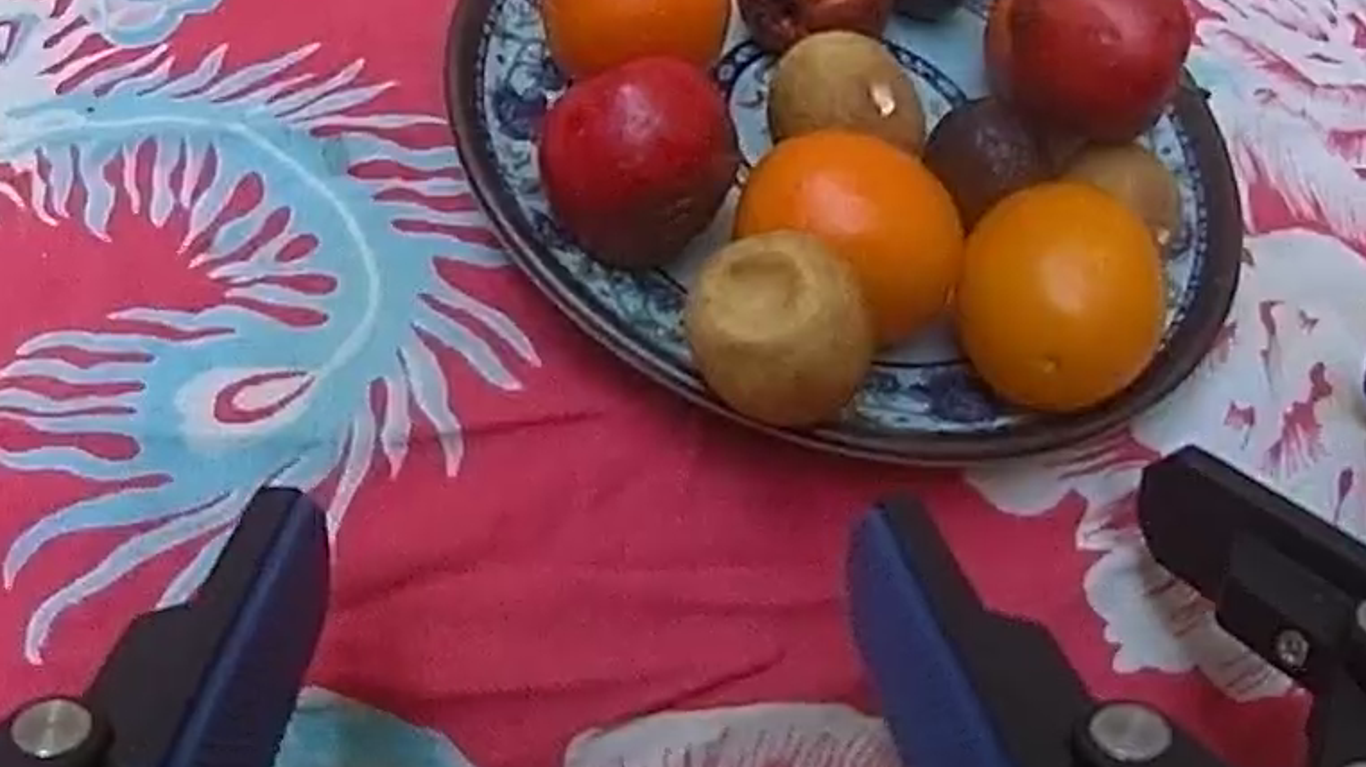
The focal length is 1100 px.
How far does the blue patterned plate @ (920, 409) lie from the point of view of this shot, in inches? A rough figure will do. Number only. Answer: 6
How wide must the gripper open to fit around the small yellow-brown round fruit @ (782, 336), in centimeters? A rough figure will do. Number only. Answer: 2
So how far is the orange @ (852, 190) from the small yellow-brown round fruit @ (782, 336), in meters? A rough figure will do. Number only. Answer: 0.03
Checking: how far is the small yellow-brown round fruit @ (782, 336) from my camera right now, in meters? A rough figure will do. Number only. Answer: 0.13
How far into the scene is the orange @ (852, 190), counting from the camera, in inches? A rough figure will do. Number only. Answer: 6
